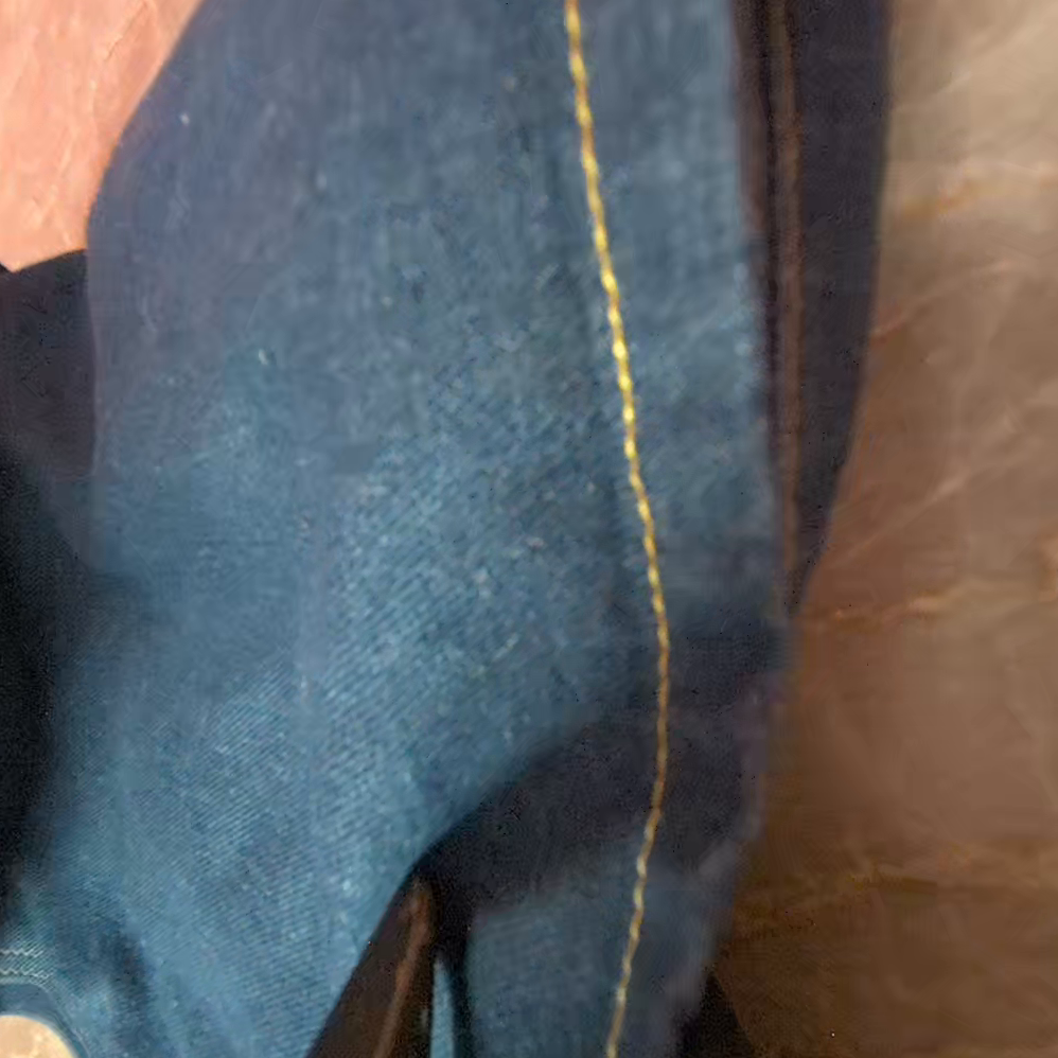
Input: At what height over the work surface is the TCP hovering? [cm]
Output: I'd estimate 1.5 cm.
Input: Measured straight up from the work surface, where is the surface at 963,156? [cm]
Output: Its height is 0.0 cm.
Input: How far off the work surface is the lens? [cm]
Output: It's 8.6 cm up.
